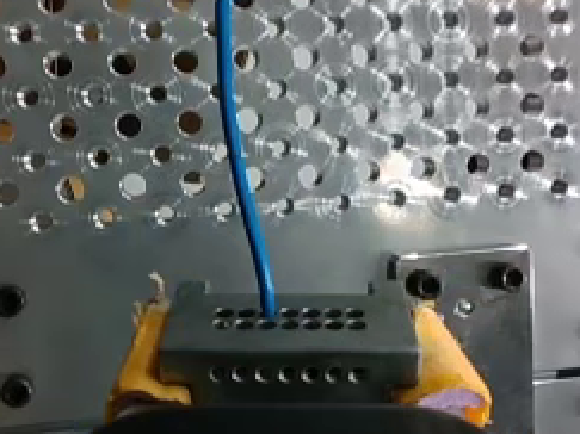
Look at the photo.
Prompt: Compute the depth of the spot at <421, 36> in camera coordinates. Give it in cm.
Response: 24.7cm

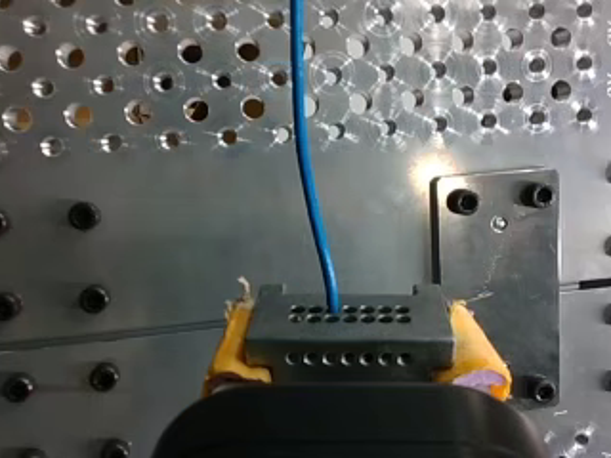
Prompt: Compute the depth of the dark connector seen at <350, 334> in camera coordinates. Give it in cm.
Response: 11.0cm

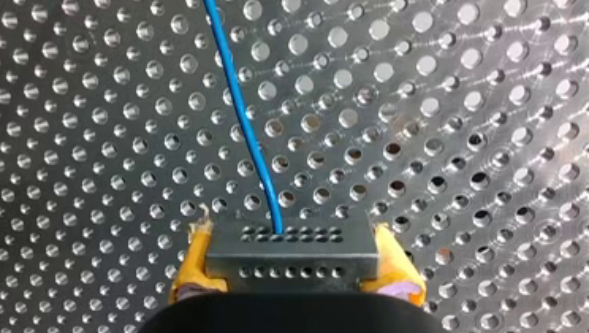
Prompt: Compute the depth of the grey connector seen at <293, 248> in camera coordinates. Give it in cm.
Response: 11.5cm

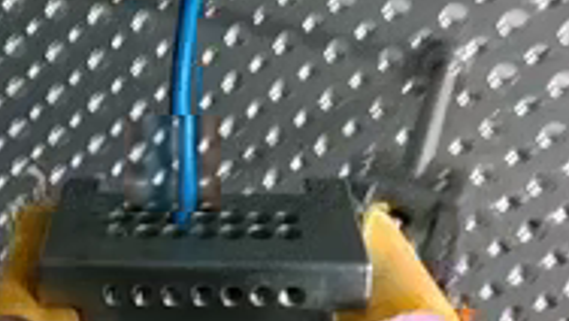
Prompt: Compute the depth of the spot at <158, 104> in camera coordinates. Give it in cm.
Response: 37.8cm

